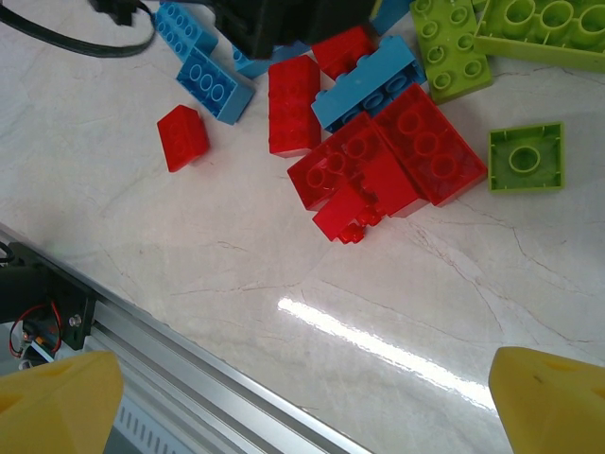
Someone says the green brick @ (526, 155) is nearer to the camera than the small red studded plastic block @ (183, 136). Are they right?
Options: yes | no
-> yes
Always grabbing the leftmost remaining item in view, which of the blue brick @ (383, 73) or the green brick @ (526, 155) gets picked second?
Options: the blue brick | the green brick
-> the green brick
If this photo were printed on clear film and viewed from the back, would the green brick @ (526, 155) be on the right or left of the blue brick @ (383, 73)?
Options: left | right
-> left
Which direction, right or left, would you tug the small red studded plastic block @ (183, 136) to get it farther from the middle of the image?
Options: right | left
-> left
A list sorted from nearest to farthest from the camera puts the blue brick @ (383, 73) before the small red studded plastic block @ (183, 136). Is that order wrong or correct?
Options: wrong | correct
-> correct
